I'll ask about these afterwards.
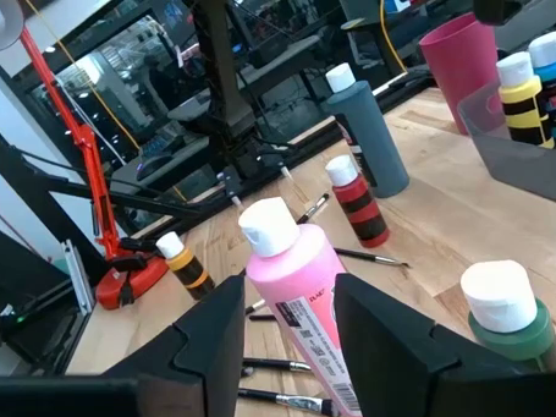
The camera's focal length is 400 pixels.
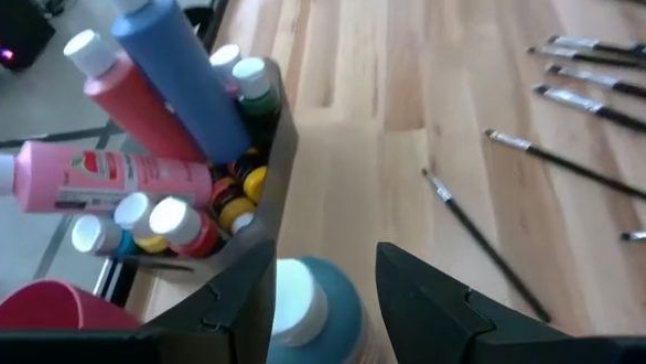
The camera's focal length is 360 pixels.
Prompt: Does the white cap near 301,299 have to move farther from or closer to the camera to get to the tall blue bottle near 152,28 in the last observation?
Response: Farther

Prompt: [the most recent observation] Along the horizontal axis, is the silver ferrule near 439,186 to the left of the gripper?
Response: Nope

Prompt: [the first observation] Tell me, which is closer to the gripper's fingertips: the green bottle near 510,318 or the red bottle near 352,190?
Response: The green bottle

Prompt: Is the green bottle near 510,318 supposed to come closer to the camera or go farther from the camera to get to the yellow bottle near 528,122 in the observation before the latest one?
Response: Farther

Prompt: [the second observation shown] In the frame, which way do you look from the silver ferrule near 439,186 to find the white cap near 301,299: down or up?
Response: Down

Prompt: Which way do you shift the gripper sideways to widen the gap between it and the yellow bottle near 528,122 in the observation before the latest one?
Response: Left

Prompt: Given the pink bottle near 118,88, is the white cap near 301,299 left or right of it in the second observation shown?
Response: Right

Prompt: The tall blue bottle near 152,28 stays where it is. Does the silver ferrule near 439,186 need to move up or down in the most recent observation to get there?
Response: Up

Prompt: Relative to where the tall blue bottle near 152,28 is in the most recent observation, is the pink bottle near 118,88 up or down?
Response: Down

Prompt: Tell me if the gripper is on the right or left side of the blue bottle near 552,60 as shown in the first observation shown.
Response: Left

